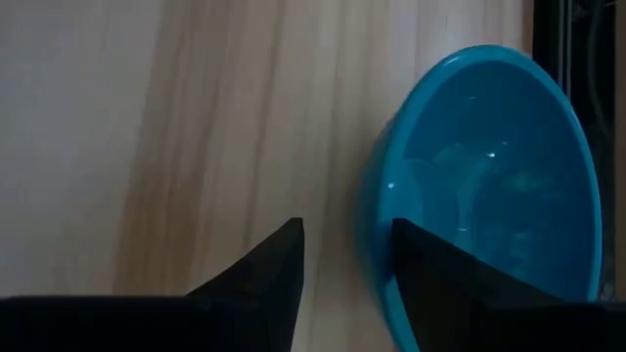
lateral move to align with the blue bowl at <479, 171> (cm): right by 7.7
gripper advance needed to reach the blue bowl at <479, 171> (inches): 2.5
